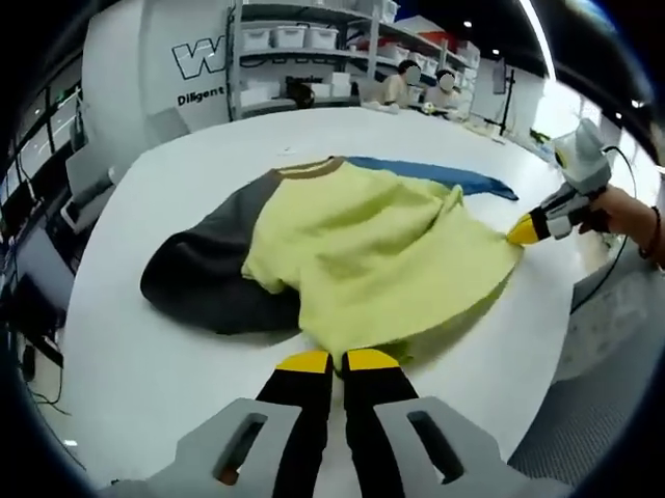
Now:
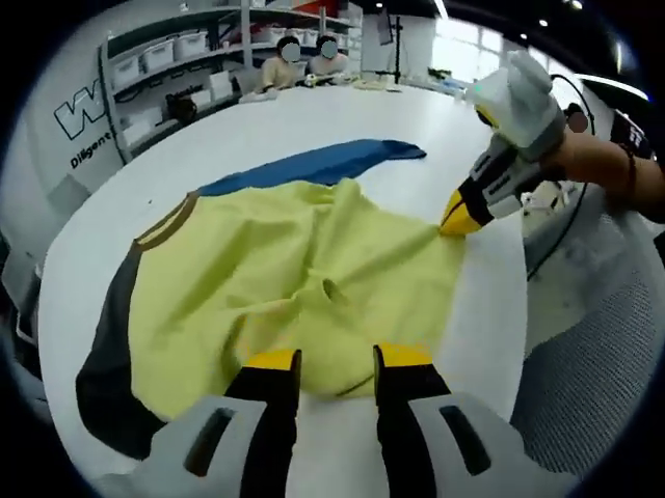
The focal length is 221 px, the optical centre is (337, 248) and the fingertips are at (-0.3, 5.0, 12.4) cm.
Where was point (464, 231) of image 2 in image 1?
[525, 242]
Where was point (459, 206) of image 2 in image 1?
[527, 220]
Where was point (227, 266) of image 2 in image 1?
[361, 214]
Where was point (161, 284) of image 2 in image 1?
[296, 207]
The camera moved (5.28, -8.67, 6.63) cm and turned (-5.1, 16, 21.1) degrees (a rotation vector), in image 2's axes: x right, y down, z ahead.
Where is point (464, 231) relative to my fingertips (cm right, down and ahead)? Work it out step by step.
Same point in image 1: (525, 242)
Lens distortion: too large to triangulate
Depth by eye ≈ 20.4 cm
Right of the camera ≈ 13.4 cm
Down from the camera ≈ -1.8 cm
From the fingertips = (right, down, depth) − fingertips = (13.4, -1.8, 20.4) − (-0.3, 5.0, 12.4) = (13.7, -6.8, 8.0) cm
Between the fingers? no
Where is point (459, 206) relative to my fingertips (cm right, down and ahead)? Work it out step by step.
Same point in image 1: (527, 220)
Lens distortion: too large to triangulate
Depth by eye ≈ 19.7 cm
Right of the camera ≈ 12.4 cm
Down from the camera ≈ -4.3 cm
From the fingertips = (right, down, depth) − fingertips = (12.4, -4.3, 19.7) − (-0.3, 5.0, 12.4) = (12.7, -9.3, 7.3) cm
Between the fingers? no
